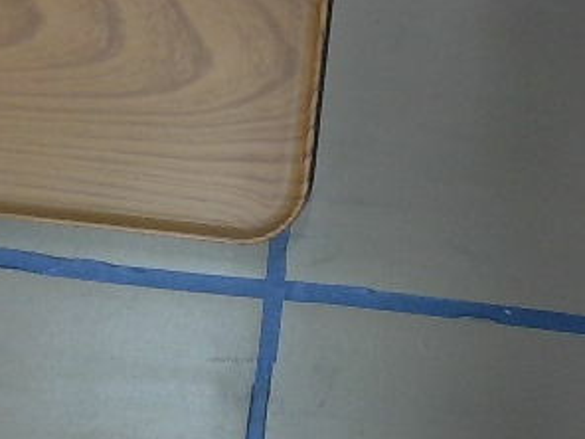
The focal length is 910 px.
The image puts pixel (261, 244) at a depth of 484 mm.
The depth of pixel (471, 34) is 474 mm.
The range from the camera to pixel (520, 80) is 475 mm.
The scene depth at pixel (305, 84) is 476 mm.
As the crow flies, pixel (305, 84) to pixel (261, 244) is 87 mm.
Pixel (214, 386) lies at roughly 490 mm from the camera.
